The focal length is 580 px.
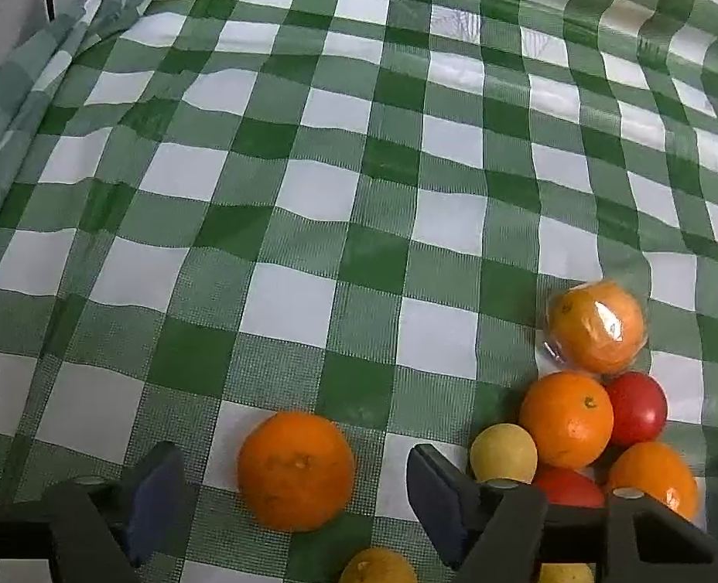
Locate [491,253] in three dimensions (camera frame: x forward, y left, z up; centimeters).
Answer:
(25.3, -6.0, 1.7)

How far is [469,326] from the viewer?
0.769 ft

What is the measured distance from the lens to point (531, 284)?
0.819 feet

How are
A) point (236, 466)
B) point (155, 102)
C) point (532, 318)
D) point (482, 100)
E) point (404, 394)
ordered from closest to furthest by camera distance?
1. point (236, 466)
2. point (404, 394)
3. point (532, 318)
4. point (155, 102)
5. point (482, 100)

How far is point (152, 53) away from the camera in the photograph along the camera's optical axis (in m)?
0.293

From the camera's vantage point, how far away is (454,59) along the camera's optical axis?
0.320 m

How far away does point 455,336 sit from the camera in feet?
0.757

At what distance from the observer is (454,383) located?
0.723 feet

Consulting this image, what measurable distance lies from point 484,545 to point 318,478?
9.7 centimetres

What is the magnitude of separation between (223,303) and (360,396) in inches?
2.47

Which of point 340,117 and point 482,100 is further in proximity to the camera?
point 482,100

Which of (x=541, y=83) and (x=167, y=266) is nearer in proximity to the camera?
(x=167, y=266)

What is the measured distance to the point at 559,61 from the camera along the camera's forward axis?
34.5cm

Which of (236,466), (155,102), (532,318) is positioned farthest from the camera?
(155,102)

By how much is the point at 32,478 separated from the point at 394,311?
15.0 cm

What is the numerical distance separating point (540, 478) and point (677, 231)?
17.7cm

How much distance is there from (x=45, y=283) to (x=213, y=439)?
0.309ft

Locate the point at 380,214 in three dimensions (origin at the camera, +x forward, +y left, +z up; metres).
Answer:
(0.250, -0.009, 0.034)

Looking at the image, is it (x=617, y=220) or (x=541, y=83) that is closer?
(x=617, y=220)

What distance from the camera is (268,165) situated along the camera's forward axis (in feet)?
0.835

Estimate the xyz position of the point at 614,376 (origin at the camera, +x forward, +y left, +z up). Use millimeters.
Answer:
(224, -109, -35)

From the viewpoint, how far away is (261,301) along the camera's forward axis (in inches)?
8.62

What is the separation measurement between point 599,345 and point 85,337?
0.646 feet
